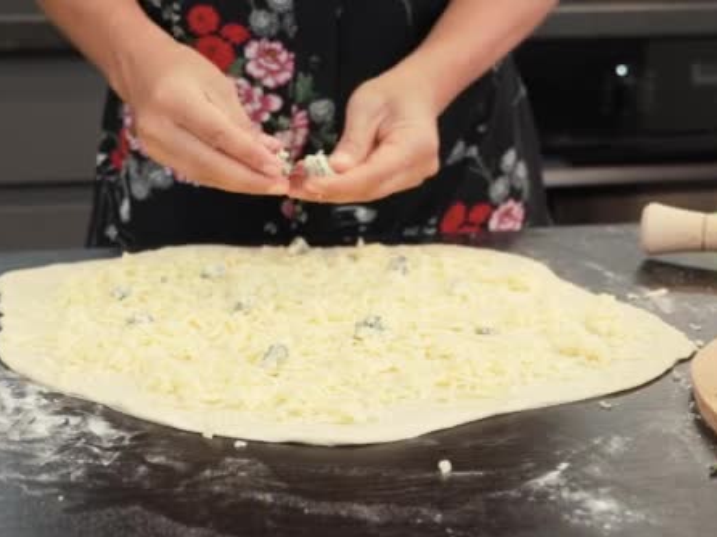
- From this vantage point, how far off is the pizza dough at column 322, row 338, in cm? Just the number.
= 127.9
